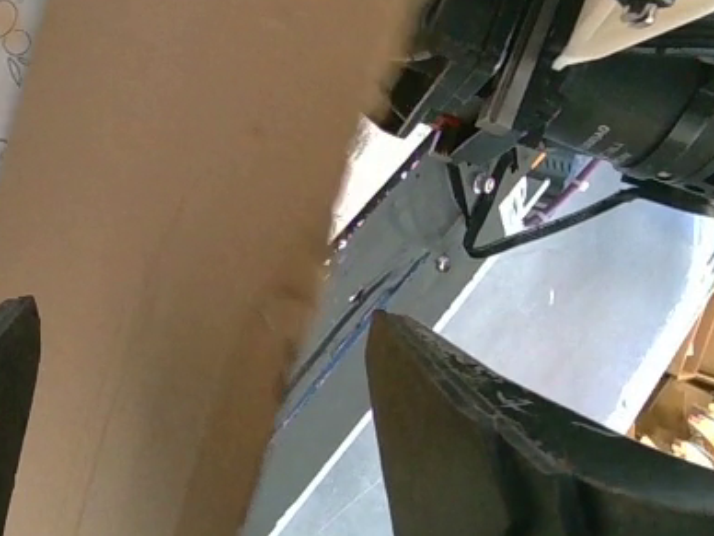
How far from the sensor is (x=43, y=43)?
0.243m

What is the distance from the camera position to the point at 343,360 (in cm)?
45.5

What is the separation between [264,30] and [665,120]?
110mm

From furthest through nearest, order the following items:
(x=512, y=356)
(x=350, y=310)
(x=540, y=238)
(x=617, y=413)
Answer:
(x=617, y=413) → (x=512, y=356) → (x=540, y=238) → (x=350, y=310)

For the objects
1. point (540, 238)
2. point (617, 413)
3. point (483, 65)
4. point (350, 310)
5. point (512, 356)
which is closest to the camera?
point (483, 65)

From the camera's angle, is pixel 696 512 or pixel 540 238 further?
pixel 540 238

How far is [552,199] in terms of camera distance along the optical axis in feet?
1.980

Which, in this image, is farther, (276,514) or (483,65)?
(276,514)

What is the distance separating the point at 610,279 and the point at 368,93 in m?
0.657

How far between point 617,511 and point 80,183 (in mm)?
178

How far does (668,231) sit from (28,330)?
80.3 centimetres

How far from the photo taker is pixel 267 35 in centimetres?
15.6

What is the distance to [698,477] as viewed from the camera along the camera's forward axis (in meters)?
0.083

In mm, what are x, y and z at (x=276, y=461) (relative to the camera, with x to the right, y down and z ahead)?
(-45, 106, 438)

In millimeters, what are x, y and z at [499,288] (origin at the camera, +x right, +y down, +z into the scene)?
(97, 13, 587)

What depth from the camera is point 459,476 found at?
10.1 centimetres

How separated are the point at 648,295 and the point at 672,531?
0.844m

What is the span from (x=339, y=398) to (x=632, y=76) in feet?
0.982

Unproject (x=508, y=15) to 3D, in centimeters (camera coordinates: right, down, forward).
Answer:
(3.2, -5.5, 17.9)

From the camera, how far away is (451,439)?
0.104 meters

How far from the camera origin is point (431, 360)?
0.117m

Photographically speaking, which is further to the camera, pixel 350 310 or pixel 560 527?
pixel 350 310

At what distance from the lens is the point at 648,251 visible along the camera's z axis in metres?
0.816
